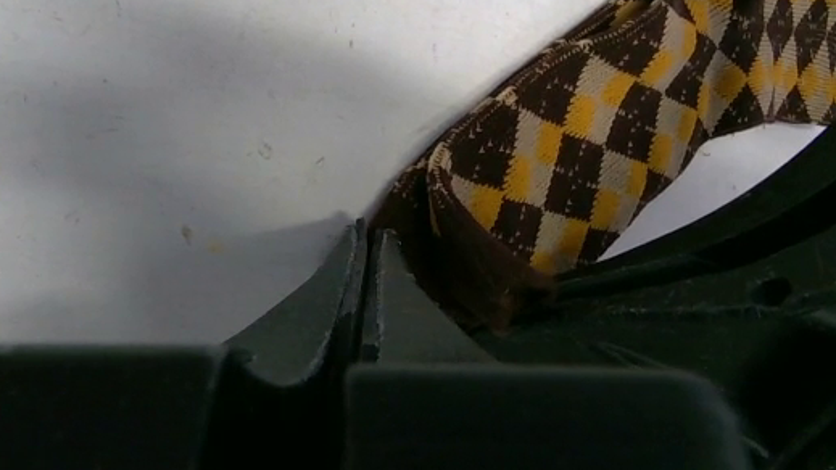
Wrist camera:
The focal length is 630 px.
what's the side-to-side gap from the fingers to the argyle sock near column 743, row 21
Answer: Close to 12.7 cm right.
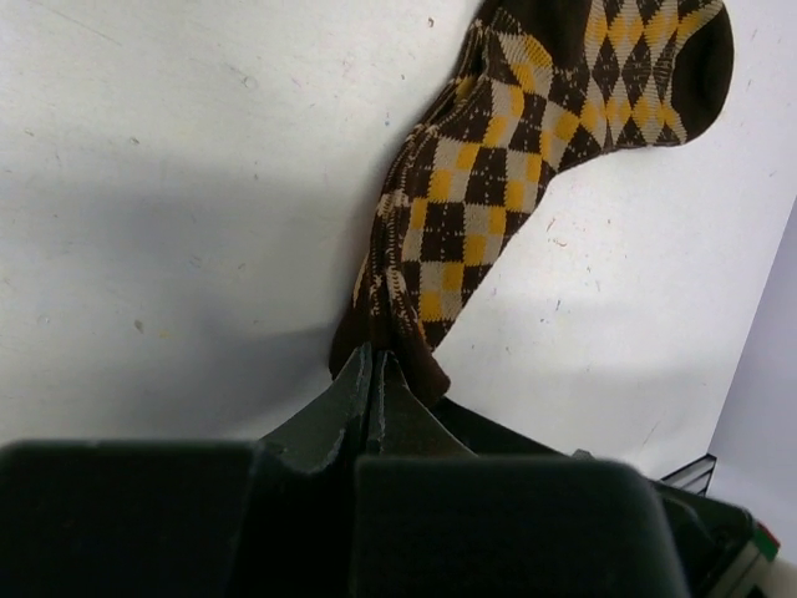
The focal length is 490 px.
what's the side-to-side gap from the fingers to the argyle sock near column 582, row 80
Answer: Close to 8.8 cm right.
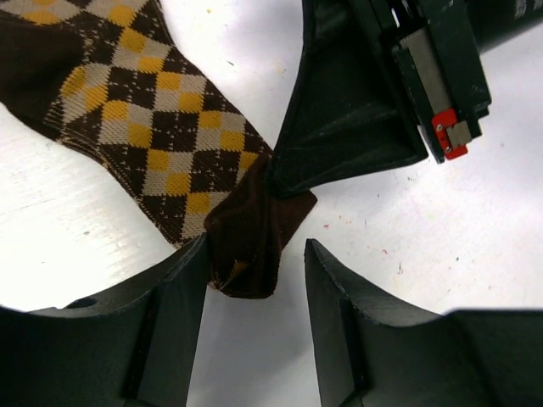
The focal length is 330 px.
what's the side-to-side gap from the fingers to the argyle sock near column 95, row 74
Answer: Close to 8.9 cm left.
